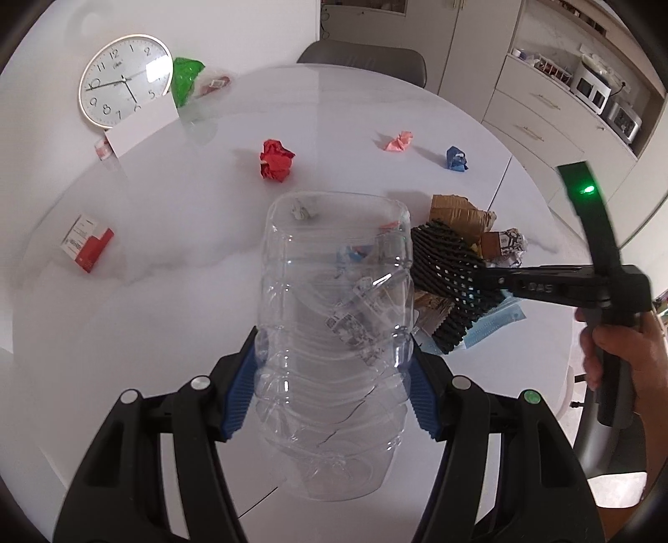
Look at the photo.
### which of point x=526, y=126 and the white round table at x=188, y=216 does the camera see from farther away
point x=526, y=126

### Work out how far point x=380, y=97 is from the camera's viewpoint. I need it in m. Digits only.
0.531

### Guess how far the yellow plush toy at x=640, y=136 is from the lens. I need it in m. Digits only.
Can't see any yellow plush toy.

